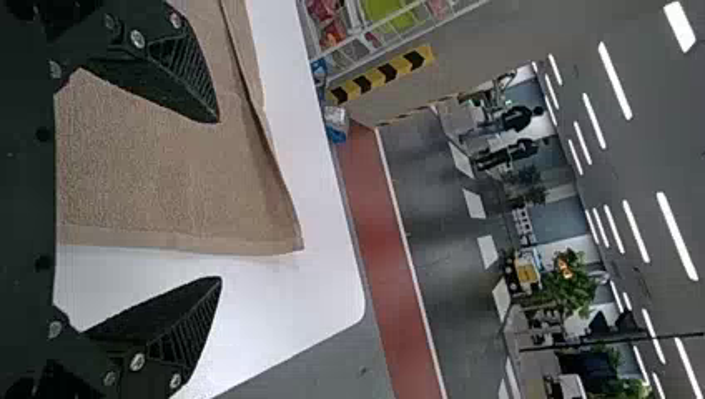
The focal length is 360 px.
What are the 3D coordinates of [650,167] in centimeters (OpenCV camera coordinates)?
(428.2, -45.2, 522.6)

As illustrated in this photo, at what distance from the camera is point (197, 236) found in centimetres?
34.6

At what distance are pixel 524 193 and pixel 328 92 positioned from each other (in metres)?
11.867

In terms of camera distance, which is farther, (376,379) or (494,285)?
(494,285)

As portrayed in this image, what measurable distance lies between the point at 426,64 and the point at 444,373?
254.5 cm

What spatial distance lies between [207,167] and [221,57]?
166 millimetres

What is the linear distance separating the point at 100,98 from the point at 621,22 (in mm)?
3059

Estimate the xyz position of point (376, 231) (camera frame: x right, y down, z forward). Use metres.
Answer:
(0.143, 0.260, 2.773)

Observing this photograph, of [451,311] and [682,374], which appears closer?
[451,311]

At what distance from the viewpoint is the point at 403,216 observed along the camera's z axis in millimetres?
3423

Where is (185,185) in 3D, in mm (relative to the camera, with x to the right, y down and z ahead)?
(-169, -12, 352)

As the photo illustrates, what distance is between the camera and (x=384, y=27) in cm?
177.5

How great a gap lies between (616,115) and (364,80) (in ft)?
18.438

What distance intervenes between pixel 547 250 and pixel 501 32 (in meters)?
12.280

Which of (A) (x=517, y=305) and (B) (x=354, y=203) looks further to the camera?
(A) (x=517, y=305)

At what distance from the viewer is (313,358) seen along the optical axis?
5.554 ft

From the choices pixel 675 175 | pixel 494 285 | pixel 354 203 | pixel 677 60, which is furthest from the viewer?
pixel 494 285

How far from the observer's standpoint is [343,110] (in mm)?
2411

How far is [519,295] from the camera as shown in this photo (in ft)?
26.286

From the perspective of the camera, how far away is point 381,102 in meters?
2.788

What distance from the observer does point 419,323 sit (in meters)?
2.991

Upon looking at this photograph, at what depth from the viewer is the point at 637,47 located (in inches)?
171.32

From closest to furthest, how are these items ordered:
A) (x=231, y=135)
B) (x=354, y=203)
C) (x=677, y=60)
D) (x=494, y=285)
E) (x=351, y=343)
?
(x=231, y=135) < (x=351, y=343) < (x=354, y=203) < (x=677, y=60) < (x=494, y=285)
